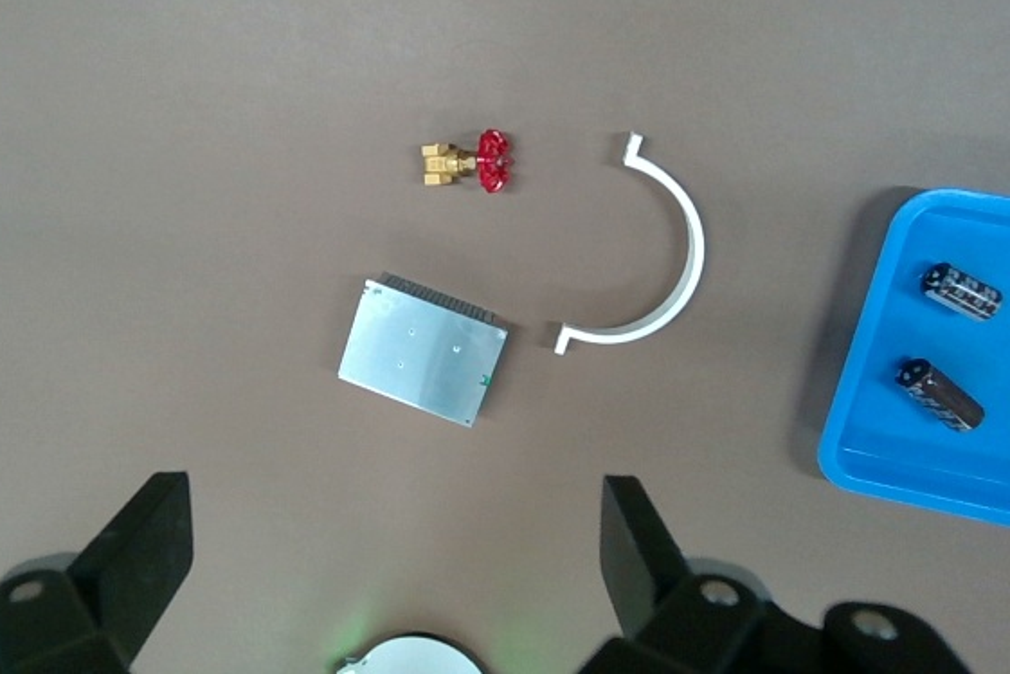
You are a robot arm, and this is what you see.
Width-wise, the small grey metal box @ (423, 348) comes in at 12.9 cm.
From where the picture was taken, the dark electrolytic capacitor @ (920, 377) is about 56.0 cm away.
